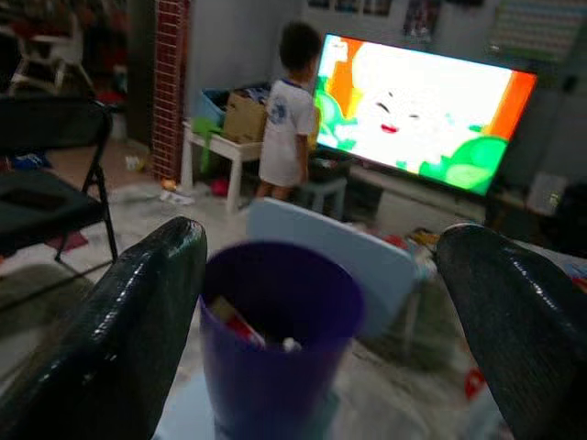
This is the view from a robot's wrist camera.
Estimate the distance between the camera and point (127,260). Use a full sentence.
From the look of it, point (127,260) is 7 cm from the camera.

Can you tell how far point (19,118) is from the camera? Use a full sentence.
Point (19,118) lies at roughly 86 cm from the camera.

What distance separates point (485,300) from the camera? Use a full sentence.
The range from the camera to point (485,300) is 8 cm.

Give the 3D distance separating point (297,337) and point (485,300). Use a full sentence.
A string stretched from point (297,337) to point (485,300) would measure 75 cm.

